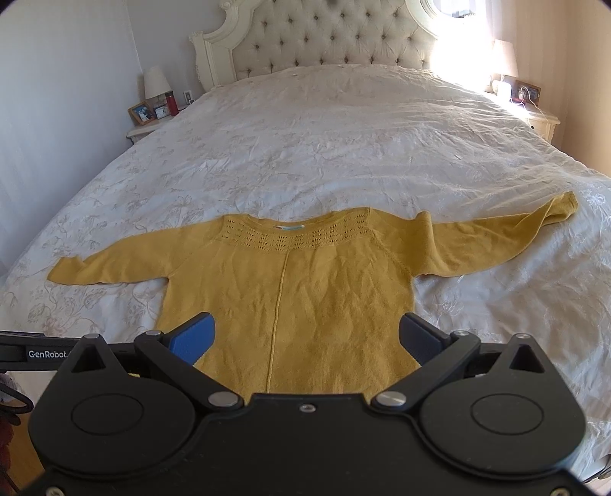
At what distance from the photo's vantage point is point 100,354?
0.066 meters

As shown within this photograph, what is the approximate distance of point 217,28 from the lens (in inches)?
50.60

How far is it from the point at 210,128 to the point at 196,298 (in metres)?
0.849

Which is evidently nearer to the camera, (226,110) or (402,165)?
(402,165)

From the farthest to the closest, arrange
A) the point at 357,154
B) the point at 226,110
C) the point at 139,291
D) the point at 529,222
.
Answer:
the point at 226,110, the point at 357,154, the point at 139,291, the point at 529,222

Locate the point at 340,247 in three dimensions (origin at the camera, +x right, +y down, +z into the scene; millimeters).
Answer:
(50, -9, 456)

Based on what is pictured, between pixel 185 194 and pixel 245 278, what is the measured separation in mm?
348

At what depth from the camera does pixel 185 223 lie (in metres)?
0.556

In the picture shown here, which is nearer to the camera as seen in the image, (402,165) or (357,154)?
(402,165)

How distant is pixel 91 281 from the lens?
0.454m

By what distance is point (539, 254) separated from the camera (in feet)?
1.148

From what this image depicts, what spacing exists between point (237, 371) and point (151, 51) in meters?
2.142

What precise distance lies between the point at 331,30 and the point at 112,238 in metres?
1.490

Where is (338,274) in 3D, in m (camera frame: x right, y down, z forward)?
(0.043, 0.032, 0.415)

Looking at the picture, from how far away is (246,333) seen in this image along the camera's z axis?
0.356 m

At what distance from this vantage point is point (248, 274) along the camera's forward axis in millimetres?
439

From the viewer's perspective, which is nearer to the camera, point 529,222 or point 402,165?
point 529,222

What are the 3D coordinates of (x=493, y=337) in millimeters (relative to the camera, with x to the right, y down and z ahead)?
(237, 109, 300)

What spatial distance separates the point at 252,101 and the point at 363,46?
28.20 inches

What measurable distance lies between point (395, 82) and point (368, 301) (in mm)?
1142

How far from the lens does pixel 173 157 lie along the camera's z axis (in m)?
0.842

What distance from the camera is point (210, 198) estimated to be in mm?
615

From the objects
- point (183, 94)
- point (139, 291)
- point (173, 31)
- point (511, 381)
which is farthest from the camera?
point (183, 94)
